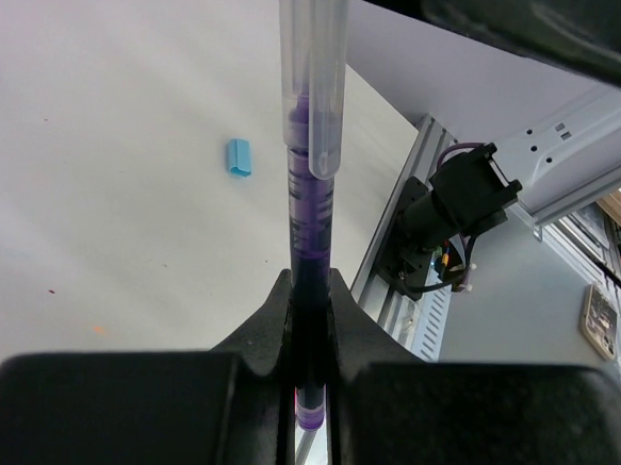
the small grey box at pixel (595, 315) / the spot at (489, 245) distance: 259 millimeters.
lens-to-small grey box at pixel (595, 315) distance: 718 millimeters.
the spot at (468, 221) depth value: 450 millimeters.
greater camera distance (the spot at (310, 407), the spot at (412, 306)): The spot at (412, 306).
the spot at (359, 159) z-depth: 571 millimeters.
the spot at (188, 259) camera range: 360 millimeters.
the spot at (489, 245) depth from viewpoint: 652 millimeters.
